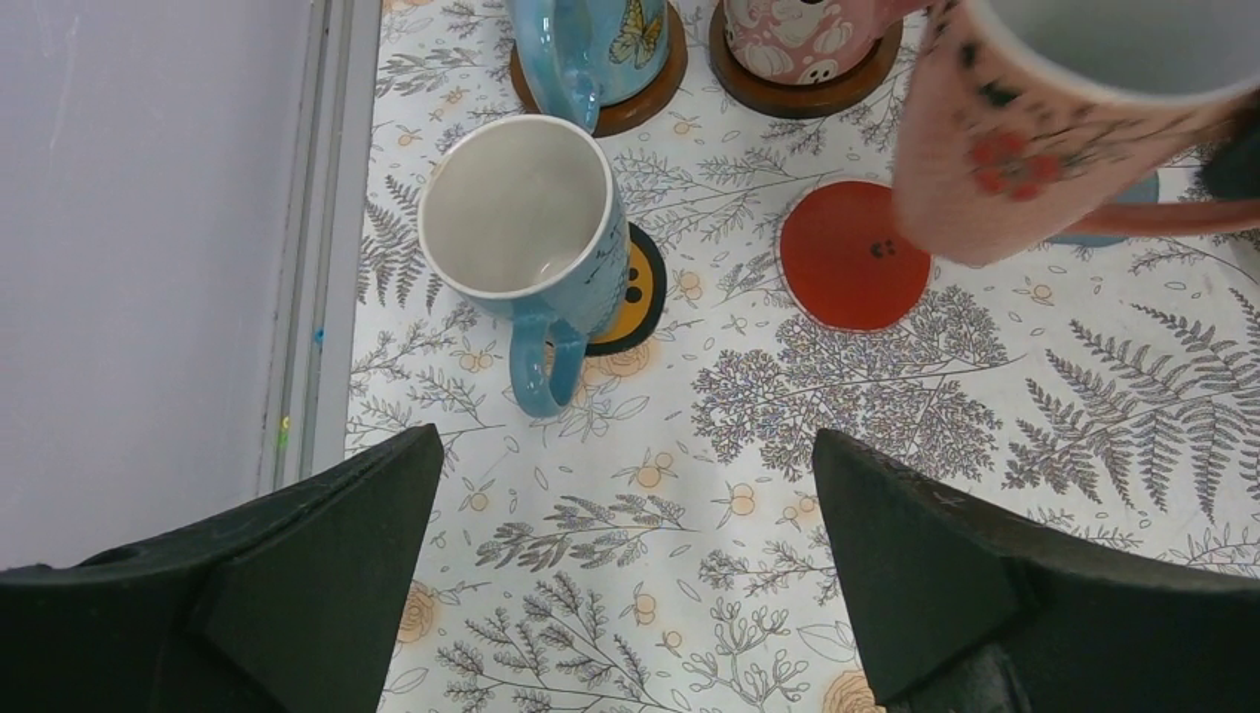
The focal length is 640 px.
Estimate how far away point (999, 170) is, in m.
0.180
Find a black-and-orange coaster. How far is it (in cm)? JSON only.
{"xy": [632, 330], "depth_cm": 34.2}
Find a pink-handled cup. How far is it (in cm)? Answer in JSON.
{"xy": [1069, 89], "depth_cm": 14.7}
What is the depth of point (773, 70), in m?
0.347
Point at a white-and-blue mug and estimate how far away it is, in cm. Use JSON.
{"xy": [522, 216], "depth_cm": 31.9}
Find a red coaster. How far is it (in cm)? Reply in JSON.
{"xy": [855, 271], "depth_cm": 33.1}
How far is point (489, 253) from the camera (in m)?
0.310
